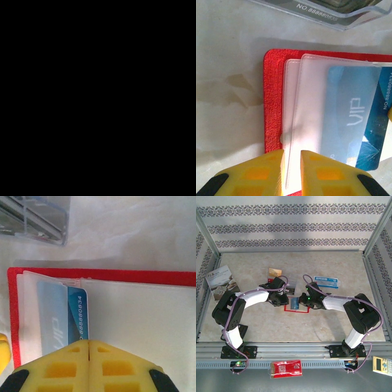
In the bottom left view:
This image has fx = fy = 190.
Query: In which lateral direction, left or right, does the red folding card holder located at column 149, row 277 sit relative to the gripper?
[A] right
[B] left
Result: A
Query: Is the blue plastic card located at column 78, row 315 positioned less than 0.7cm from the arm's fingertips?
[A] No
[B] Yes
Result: A
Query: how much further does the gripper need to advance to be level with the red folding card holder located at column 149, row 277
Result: 1.3cm
